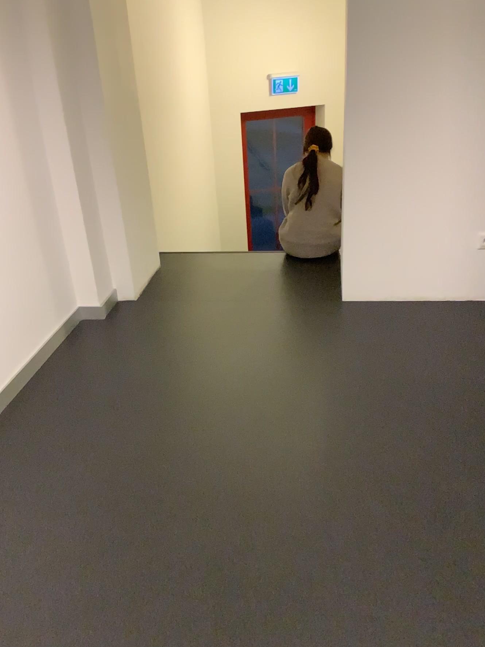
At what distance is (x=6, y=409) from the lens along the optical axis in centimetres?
247

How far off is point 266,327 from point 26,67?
66.7 inches

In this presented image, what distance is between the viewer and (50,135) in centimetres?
282

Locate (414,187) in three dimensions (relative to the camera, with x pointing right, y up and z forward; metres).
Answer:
(0.88, 0.70, 2.97)

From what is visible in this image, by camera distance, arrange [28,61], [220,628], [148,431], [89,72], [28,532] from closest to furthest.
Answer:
1. [220,628]
2. [28,532]
3. [148,431]
4. [28,61]
5. [89,72]

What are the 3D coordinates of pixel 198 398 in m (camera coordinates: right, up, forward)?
(-0.19, -0.32, 2.50)

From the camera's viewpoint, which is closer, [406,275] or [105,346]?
[105,346]

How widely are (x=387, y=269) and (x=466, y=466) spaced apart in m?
1.40

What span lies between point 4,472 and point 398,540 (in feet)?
4.54

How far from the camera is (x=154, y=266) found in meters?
3.86

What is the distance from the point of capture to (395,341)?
2.85m

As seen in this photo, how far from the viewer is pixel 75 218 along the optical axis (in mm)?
3001

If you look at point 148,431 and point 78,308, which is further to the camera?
point 78,308

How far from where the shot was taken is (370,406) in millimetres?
2372

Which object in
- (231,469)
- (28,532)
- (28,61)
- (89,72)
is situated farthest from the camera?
(89,72)

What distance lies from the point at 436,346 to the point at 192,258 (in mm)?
1922

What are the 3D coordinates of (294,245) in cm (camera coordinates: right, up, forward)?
(35, 53, 391)

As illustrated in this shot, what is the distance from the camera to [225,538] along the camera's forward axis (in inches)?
70.6

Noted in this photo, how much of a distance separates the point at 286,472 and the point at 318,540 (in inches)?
12.5

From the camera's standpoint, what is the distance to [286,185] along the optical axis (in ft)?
12.7

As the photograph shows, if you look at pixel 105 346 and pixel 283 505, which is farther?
pixel 105 346

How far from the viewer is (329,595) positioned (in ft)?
5.26

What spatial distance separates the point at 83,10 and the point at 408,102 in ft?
5.50
